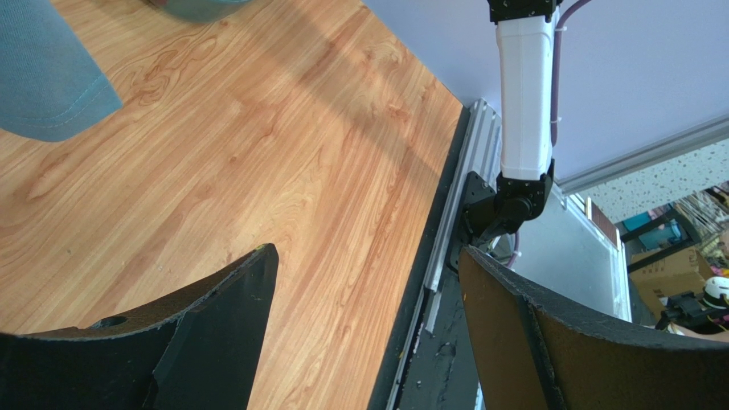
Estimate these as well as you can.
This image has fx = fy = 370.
* **more remote of point (478, 221) and point (321, 336):** point (478, 221)
* **distance camera to point (212, 52) (centimeters):** 42.4
* **point (95, 269) distance from lens (centimeters):** 29.3
* **point (102, 280) distance to camera (centimeters):** 29.4
* **point (95, 269) to point (321, 336) dist (centimeters):** 21.2
* **d(point (705, 60), point (102, 280)) (centimeters):** 86.4
* **point (218, 380) observed depth (centimeters):** 9.2
* **point (218, 380) → point (212, 52) length (centimeters):** 42.5
